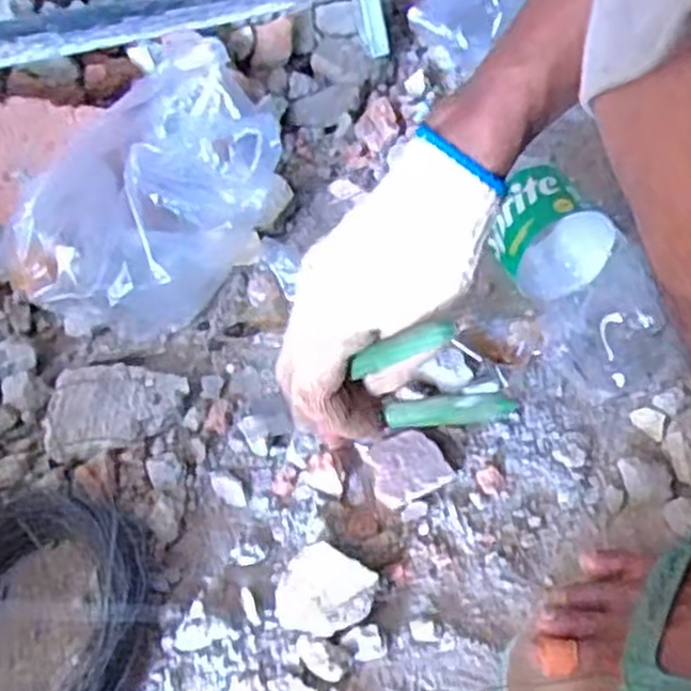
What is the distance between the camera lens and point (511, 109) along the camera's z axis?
1.292 feet

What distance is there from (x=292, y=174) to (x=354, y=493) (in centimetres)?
35.4

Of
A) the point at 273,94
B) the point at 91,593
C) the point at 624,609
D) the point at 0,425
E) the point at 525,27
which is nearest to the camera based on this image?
the point at 525,27

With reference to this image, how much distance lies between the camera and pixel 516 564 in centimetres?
51.1

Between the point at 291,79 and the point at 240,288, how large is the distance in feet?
0.82

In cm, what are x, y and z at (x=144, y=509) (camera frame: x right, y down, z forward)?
(-13.1, 10.7, 54.0)

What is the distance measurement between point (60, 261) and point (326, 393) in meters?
0.29

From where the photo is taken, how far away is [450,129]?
40.8 cm

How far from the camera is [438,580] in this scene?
0.51m

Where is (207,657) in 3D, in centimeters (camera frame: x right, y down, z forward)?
(-7.9, 17.9, 47.5)

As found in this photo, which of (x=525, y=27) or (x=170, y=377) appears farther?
(x=170, y=377)

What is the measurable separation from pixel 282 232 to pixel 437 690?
0.41m

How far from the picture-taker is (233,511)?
0.55 meters

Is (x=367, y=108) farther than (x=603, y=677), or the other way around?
(x=367, y=108)

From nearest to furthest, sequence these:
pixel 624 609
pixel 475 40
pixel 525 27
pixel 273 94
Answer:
pixel 525 27 → pixel 624 609 → pixel 273 94 → pixel 475 40

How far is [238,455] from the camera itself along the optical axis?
0.57 metres

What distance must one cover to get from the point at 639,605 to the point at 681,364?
21.1 centimetres

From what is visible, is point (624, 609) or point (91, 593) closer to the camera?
point (624, 609)

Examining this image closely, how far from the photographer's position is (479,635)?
484 mm

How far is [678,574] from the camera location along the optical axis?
0.45 meters

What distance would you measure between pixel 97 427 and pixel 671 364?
404mm

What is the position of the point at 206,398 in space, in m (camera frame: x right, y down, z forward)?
(-0.102, 0.039, 0.610)

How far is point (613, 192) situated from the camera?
0.76 metres
